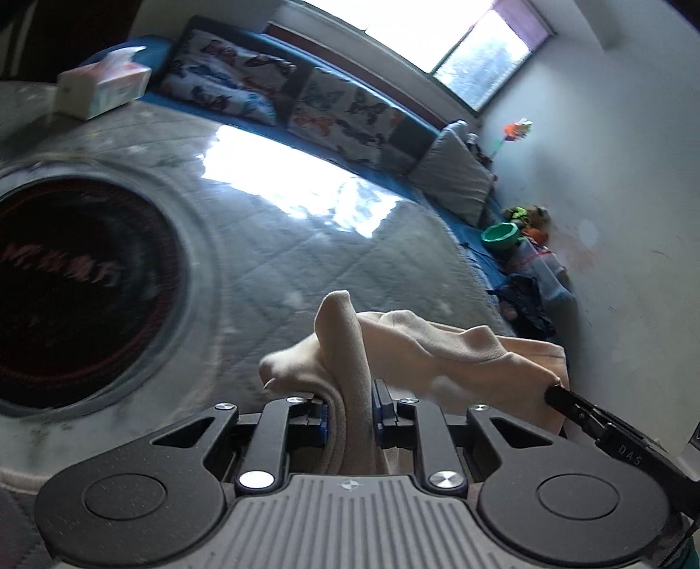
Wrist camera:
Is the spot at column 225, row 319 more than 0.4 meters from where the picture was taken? no
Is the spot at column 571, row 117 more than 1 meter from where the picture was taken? yes
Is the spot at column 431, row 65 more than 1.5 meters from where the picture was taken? yes
